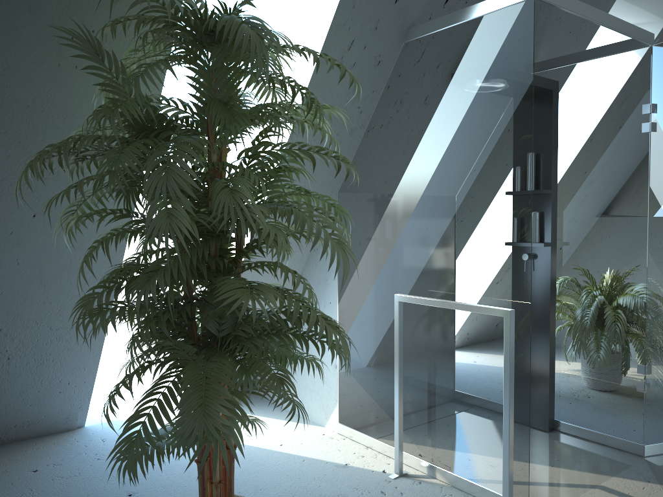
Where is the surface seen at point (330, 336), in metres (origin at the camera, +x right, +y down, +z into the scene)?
(0.00, 0.24, 1.53)

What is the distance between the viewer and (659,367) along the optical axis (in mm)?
2627

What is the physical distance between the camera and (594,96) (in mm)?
3048

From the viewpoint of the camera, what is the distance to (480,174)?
2.43 metres

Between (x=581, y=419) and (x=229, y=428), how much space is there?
245 cm

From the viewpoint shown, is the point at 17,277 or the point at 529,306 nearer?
the point at 529,306

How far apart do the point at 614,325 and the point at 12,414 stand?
3.20 metres

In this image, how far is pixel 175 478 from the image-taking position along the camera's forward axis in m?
2.69

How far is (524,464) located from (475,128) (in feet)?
4.58

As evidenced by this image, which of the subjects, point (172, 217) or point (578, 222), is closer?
point (172, 217)

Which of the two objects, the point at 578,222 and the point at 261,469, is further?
the point at 578,222

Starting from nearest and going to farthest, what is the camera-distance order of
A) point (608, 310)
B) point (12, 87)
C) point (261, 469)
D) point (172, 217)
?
point (172, 217) → point (12, 87) → point (261, 469) → point (608, 310)

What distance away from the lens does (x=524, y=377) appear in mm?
2291

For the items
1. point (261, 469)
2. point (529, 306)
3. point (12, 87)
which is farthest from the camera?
point (261, 469)

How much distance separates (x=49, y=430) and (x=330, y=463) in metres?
1.64

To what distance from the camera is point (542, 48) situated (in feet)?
10.8

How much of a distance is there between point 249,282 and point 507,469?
1.31 metres

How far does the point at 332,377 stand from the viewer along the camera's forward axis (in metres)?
3.29

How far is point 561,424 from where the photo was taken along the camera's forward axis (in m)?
3.26

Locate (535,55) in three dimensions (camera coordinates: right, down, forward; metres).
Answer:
(1.18, -1.11, 3.31)

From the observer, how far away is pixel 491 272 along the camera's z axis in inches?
94.4

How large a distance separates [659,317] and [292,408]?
1768mm

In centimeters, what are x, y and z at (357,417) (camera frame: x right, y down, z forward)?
(14, 92, 312)
